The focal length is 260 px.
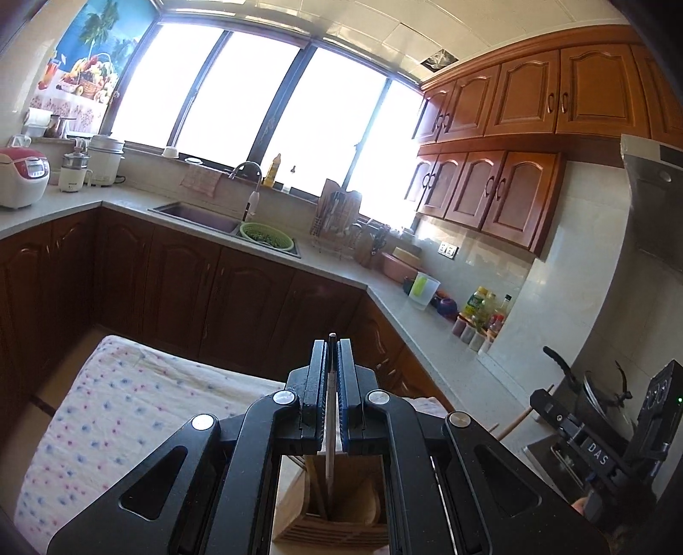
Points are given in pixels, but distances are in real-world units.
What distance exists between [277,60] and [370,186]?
1228mm

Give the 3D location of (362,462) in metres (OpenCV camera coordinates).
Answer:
(0.034, 0.180, 0.214)

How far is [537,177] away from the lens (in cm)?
72.8

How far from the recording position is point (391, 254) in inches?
69.92

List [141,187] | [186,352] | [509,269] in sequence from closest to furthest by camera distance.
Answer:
[509,269]
[186,352]
[141,187]

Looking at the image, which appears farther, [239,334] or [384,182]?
[384,182]

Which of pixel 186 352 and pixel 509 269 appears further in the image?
pixel 186 352

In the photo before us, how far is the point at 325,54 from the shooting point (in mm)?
1436

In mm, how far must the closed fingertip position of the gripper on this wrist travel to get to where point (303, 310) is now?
1165

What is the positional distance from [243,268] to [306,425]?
115.4 centimetres

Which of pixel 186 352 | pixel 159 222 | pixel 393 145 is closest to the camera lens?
pixel 159 222

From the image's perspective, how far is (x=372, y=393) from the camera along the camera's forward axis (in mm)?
78

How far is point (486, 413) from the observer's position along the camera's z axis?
1.746ft

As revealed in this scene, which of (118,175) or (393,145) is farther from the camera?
(393,145)

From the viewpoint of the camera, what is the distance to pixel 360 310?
127.7 cm

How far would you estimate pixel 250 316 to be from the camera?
124.7 cm

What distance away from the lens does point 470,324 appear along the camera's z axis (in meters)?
1.009

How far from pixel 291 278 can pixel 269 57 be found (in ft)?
5.432

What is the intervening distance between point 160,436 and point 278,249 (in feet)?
3.417

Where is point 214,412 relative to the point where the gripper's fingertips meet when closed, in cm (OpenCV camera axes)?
(-18.3, 17.8, 22.7)

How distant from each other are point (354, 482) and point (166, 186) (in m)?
1.800

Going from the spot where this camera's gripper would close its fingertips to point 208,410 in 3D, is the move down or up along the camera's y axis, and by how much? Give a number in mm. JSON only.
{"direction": "down", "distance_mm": 174}

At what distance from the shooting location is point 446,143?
1230 millimetres

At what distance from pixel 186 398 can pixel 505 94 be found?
1555mm

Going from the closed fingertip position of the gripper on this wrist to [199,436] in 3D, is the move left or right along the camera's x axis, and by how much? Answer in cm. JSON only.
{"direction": "left", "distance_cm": 3.4}

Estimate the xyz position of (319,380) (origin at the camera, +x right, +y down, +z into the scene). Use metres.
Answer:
(-0.003, 0.035, 0.089)

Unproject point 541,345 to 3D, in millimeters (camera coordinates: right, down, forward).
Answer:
(702, 213, 638)
